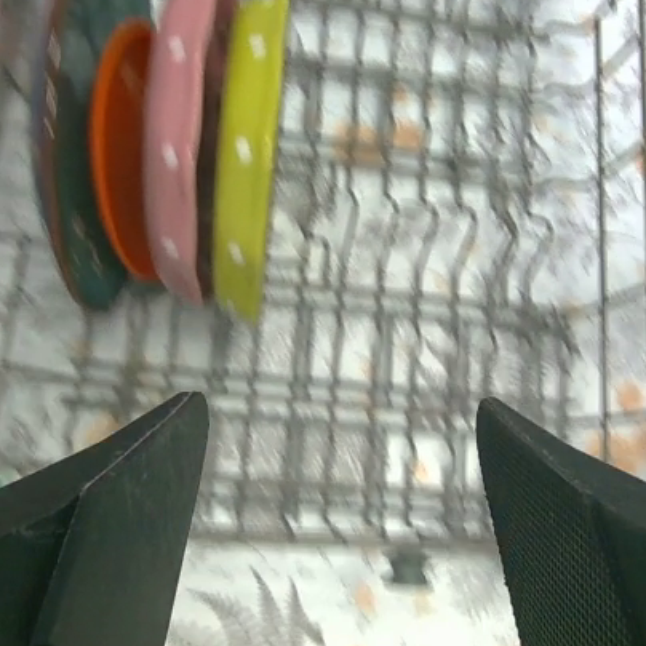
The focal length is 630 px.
Which side of centre would the orange plate at (119, 95) appear on in a copy of this photo wrongly mirrored left-to-right once, right or left?
right

If you stood in front of the camera facing into its lens, which hand would be on the side of the pink dotted plate at (189, 48): left or right?
right

